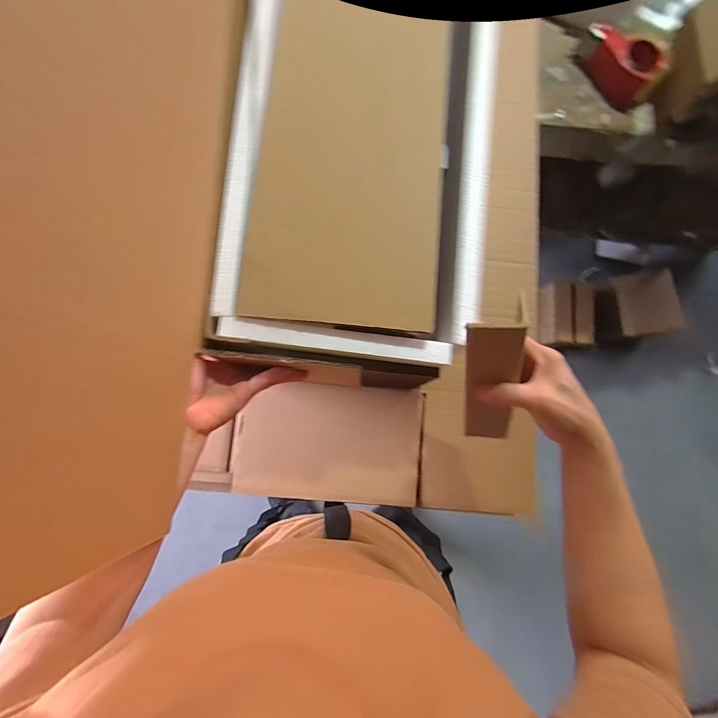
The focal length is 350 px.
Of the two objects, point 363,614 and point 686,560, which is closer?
point 363,614

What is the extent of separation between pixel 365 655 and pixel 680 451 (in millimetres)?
1774

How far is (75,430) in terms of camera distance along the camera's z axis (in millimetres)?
344

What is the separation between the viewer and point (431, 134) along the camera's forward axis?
42.1 centimetres

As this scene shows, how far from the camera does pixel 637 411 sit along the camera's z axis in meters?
1.447

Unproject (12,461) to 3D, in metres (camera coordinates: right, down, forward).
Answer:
(-0.283, 0.083, 0.290)

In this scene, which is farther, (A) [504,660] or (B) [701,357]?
(B) [701,357]

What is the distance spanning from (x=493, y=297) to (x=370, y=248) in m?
0.358

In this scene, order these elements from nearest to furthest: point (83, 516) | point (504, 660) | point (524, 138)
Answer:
point (83, 516) → point (524, 138) → point (504, 660)

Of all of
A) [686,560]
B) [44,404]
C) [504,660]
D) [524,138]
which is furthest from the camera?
[686,560]

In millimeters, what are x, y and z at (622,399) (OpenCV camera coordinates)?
(1078, 164, 1450)

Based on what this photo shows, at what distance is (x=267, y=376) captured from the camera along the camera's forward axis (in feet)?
1.317

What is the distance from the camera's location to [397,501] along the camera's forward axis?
1.755 ft

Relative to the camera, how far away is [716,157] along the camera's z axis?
2.329ft

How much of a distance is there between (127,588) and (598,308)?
4.725 feet

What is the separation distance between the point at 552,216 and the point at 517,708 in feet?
4.106

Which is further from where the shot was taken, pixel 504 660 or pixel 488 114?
pixel 504 660

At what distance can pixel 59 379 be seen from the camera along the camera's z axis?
0.322 metres

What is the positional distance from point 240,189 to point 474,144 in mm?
285

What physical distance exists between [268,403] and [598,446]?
1.395ft

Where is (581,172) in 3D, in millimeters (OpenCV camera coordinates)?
(631, -529, 1008)

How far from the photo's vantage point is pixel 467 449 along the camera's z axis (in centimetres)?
54.4

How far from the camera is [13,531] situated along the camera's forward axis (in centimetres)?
29.6
